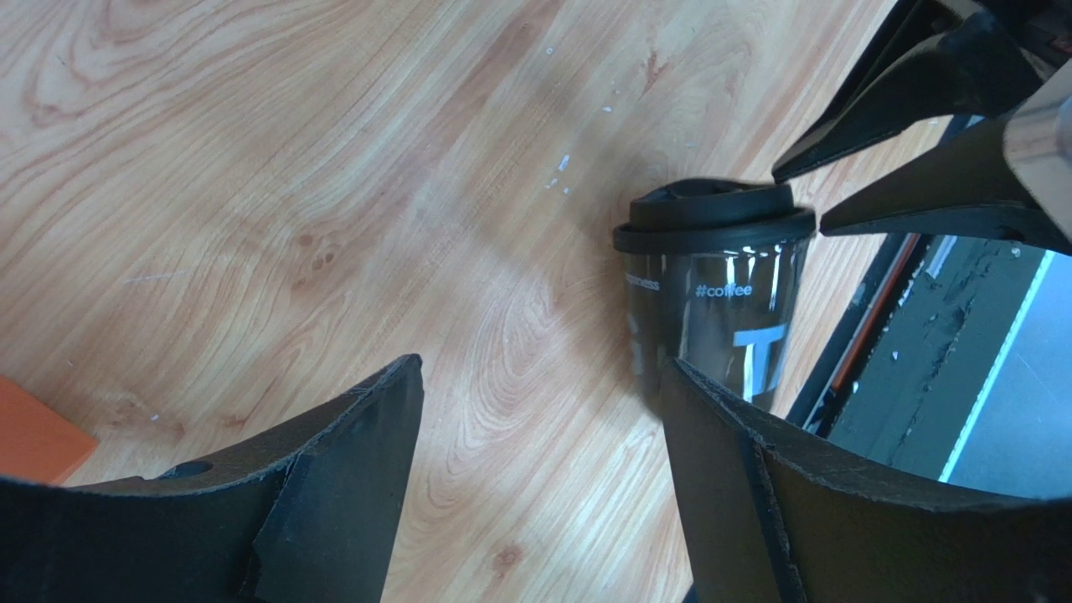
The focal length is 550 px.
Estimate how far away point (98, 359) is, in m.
0.199
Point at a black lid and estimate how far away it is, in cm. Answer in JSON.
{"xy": [705, 214], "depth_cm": 21.9}
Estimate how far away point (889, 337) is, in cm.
37.4
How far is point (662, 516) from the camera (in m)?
0.306
